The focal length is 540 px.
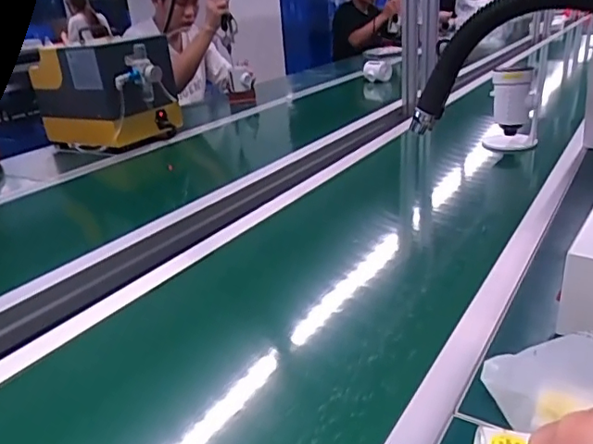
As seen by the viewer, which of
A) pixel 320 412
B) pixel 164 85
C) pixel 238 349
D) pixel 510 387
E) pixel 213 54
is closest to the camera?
pixel 510 387

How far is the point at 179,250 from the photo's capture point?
111.1cm

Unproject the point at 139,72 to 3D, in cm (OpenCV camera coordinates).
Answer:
(-41.2, -39.2, 141.9)

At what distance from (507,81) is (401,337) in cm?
82.4

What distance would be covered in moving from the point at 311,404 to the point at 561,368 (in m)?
0.239

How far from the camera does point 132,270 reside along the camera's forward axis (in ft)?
3.301

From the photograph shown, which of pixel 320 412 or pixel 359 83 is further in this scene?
pixel 359 83

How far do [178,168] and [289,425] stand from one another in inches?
67.41

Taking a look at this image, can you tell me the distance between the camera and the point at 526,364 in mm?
506

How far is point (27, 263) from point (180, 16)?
3.548ft

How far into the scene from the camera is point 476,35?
594 millimetres

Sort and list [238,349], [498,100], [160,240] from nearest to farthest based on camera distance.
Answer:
[160,240] → [498,100] → [238,349]

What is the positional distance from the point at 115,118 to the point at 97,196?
214 mm

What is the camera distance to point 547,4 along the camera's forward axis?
563 millimetres

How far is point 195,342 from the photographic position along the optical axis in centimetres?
176.6

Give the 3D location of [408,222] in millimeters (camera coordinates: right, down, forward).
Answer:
(462, 2, 2239)

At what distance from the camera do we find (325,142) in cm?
150.0

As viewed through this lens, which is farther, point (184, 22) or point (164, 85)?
point (184, 22)

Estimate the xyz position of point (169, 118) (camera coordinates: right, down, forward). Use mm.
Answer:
(-366, -297, 1554)

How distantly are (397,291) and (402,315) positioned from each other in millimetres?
66

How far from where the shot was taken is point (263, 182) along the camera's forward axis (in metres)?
1.307

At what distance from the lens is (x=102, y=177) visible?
4.713ft

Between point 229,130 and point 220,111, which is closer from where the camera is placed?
point 229,130
